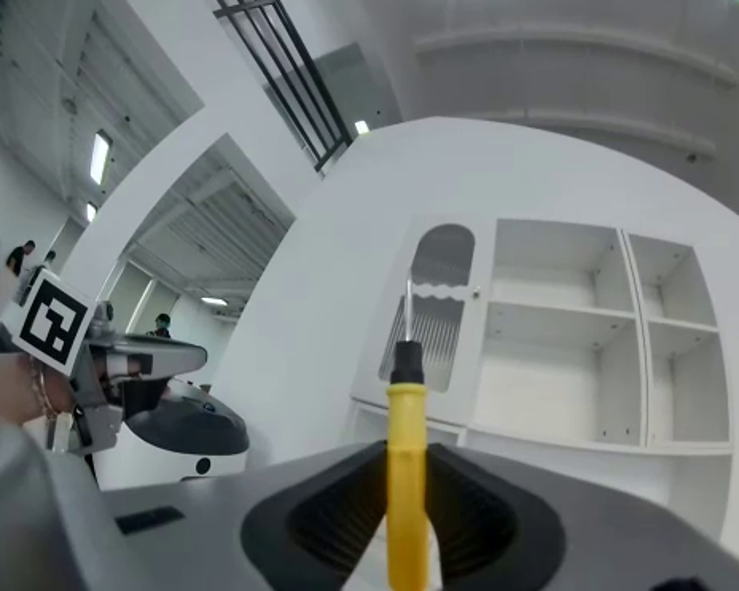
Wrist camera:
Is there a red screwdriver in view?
No
Check whether the distance from the camera to the point at (523, 112) is below 80 inches.
No
